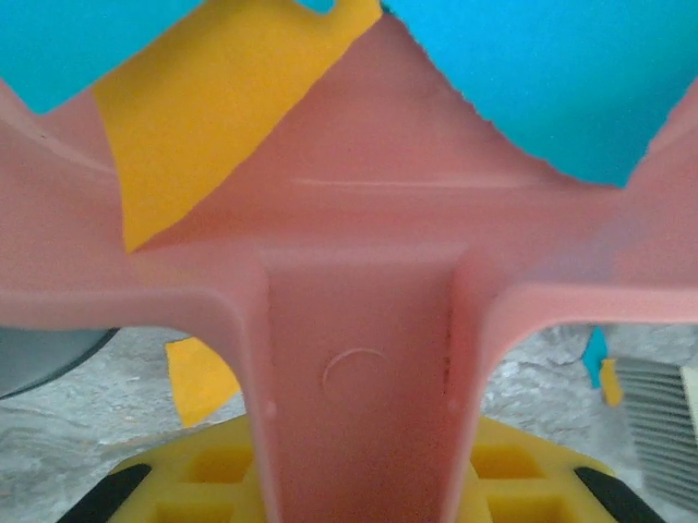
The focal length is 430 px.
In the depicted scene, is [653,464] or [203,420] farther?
[653,464]

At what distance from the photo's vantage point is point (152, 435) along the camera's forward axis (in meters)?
0.328

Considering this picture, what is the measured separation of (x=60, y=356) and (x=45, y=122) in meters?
0.289

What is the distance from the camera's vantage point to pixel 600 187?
0.064m

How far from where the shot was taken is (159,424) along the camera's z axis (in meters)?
0.331

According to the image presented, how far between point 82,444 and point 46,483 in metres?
0.032

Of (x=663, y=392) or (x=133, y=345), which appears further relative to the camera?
(x=663, y=392)

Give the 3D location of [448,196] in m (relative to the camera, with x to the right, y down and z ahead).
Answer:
(0.014, -0.010, 0.064)

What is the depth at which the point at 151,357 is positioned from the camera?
0.334 meters

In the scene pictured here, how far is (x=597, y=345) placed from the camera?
506mm

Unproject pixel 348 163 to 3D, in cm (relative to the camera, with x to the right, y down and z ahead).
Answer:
(-0.1, -1.6, 6.8)

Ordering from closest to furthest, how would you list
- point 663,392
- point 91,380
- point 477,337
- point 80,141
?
1. point 477,337
2. point 80,141
3. point 91,380
4. point 663,392

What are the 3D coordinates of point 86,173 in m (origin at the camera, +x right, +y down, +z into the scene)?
(-0.042, -0.014, 0.066)

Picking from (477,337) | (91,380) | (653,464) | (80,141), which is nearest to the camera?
(477,337)

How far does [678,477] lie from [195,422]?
51.8 centimetres

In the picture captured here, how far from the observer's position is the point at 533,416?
462 millimetres

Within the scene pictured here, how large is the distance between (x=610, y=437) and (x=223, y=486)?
570 millimetres

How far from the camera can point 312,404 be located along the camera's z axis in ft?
0.180

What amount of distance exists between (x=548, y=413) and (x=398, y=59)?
0.497 metres

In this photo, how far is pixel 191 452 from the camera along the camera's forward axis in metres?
0.068

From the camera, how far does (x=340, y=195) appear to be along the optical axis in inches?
2.56

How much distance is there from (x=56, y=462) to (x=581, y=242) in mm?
379

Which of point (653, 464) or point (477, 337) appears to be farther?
point (653, 464)
